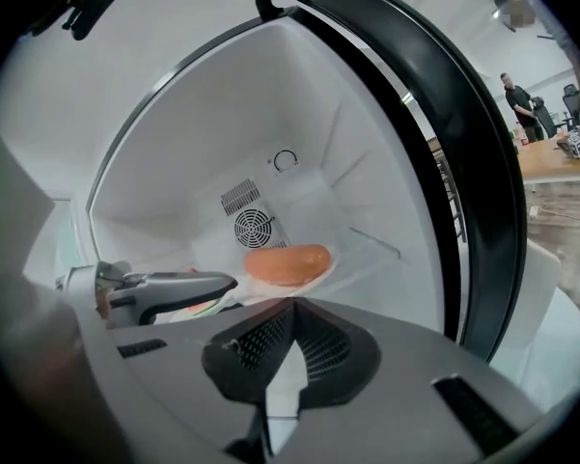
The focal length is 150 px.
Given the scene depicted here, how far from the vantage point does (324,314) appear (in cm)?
7.7

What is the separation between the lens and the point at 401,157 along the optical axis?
0.212 feet

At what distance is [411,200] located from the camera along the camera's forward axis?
2.77 inches

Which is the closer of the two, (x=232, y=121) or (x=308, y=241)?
(x=232, y=121)

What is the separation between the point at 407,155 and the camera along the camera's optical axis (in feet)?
0.206

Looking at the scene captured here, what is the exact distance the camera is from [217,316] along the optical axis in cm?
6.8

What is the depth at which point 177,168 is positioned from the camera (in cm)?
18.8

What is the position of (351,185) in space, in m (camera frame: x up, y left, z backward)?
(0.052, -0.069, -0.151)

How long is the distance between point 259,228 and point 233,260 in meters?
0.105

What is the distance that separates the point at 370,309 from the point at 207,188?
43.3 centimetres

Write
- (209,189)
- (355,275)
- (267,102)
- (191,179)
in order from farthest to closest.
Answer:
(209,189), (191,179), (267,102), (355,275)

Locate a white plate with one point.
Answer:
[333, 260]

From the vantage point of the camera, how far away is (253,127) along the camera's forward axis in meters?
0.196

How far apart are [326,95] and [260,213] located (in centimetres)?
22.9

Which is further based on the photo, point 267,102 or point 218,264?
point 218,264

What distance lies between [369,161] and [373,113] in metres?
0.036

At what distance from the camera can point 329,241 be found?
283 millimetres

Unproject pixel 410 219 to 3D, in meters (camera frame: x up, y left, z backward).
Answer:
(0.008, -0.079, -0.079)
